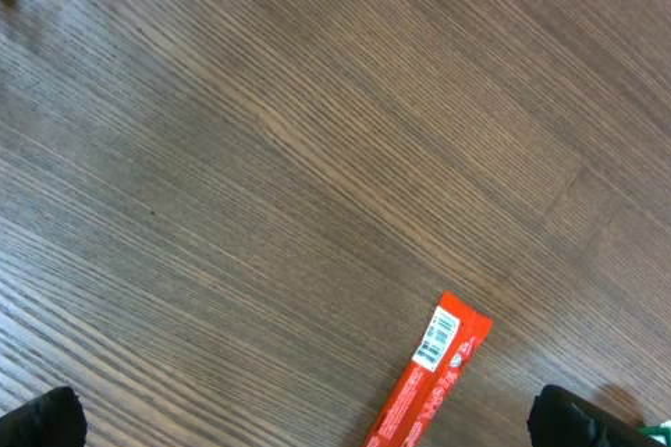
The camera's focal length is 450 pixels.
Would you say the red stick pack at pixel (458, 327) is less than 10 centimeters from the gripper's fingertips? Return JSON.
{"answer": false}

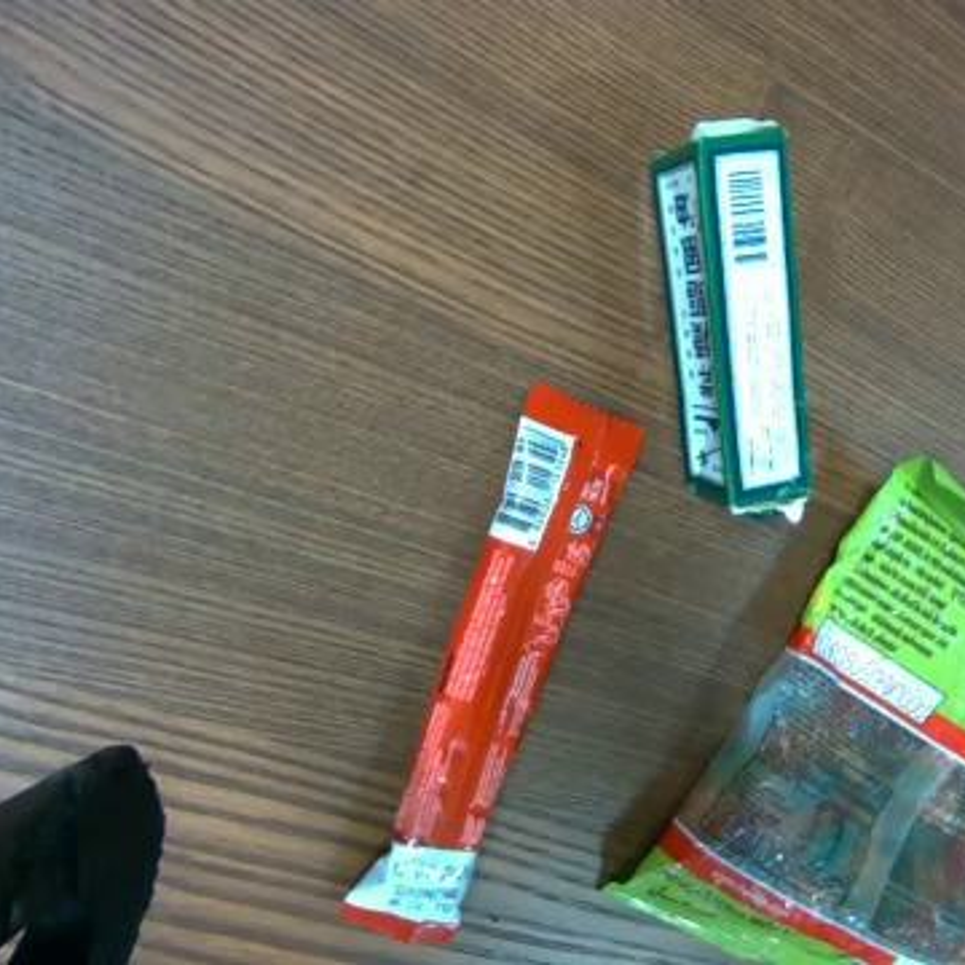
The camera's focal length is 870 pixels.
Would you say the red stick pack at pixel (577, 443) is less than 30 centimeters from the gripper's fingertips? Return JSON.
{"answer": true}

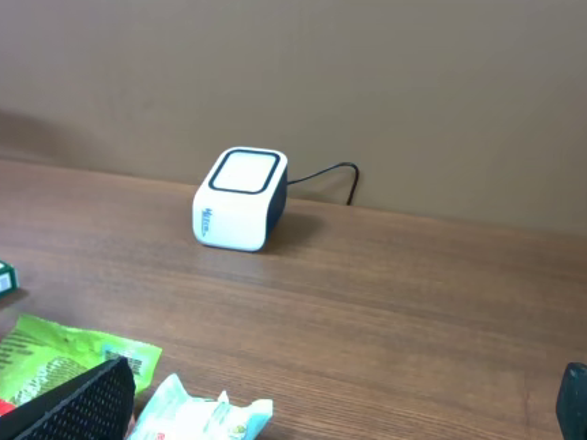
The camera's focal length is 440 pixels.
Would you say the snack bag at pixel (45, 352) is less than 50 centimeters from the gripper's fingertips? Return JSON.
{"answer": true}

